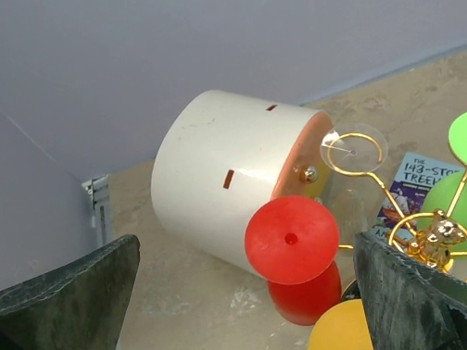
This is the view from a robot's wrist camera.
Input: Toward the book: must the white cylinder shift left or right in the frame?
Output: Right.
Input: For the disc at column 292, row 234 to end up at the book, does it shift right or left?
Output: Right.
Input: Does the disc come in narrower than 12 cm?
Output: Yes.
